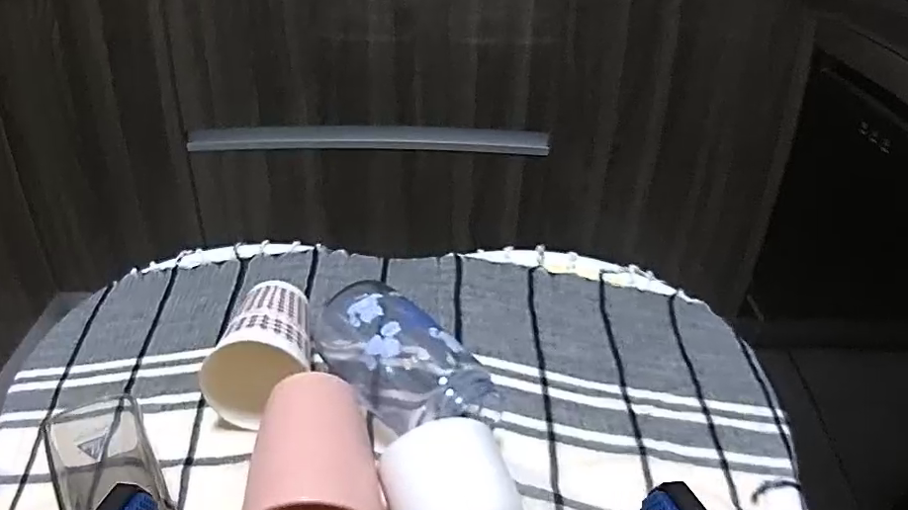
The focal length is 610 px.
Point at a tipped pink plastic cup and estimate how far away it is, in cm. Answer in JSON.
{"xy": [315, 480], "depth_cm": 27.7}
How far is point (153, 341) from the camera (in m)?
0.460
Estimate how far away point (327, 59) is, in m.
0.850
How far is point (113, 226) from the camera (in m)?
1.062
